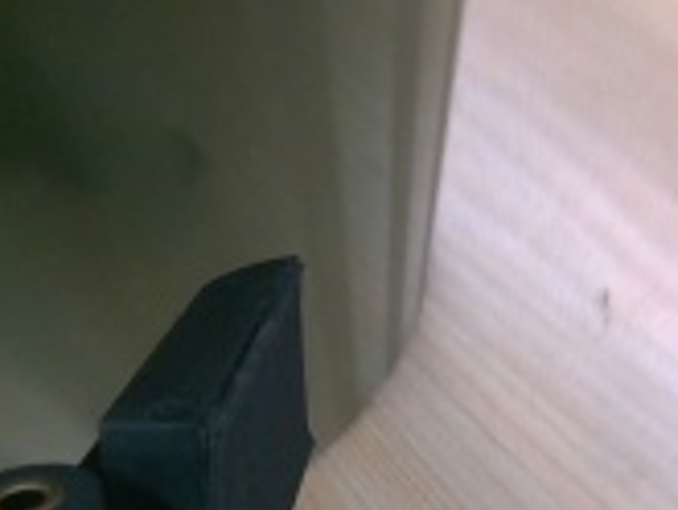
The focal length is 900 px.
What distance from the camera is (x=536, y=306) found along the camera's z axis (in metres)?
0.229

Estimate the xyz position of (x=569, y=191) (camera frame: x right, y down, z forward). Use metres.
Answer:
(0.065, -0.018, 0.244)

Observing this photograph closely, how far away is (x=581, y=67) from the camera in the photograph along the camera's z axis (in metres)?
0.264

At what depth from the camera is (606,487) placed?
20.5 centimetres

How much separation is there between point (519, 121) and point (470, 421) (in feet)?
0.302

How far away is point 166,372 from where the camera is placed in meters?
0.075

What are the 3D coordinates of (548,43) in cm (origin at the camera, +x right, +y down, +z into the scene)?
(6.5, -6.5, 27.0)

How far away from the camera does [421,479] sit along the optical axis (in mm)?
212

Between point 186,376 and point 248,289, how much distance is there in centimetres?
1.9

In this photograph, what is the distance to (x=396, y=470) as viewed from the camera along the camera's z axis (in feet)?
0.700

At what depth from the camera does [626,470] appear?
20.6cm

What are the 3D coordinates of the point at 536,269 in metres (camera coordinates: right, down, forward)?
(0.053, 0.004, 0.234)

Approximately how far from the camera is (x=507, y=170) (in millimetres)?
250

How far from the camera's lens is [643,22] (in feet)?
0.888
